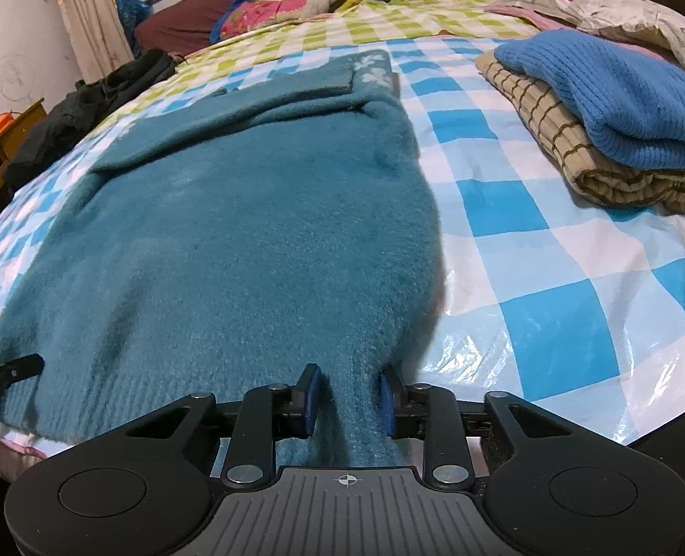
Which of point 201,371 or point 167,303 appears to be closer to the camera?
point 201,371

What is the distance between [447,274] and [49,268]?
381 millimetres

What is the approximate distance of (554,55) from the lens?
0.187m

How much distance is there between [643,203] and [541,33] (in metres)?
0.177

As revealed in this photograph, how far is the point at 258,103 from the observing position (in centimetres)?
33.3

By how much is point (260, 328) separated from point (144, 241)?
0.508 feet

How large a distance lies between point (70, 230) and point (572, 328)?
0.465m

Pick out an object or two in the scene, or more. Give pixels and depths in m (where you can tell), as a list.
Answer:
- pillow [630,10]
- tan striped garment [564,135]: 0.210 m

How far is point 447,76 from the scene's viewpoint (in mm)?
379

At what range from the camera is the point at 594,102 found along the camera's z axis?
0.515 ft

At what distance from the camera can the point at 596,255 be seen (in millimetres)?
174

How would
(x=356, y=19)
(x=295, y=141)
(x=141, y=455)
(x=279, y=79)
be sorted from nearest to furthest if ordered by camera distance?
(x=141, y=455) < (x=295, y=141) < (x=279, y=79) < (x=356, y=19)

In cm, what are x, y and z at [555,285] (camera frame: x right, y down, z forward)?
(11.7, 0.4, 16.8)

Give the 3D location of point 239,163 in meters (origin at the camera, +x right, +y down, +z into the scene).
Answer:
(-0.093, -0.103, 0.296)

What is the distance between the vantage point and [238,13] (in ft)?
4.895

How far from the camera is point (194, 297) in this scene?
0.674ft

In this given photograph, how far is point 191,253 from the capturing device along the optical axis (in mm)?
232

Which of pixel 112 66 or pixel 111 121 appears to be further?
pixel 112 66
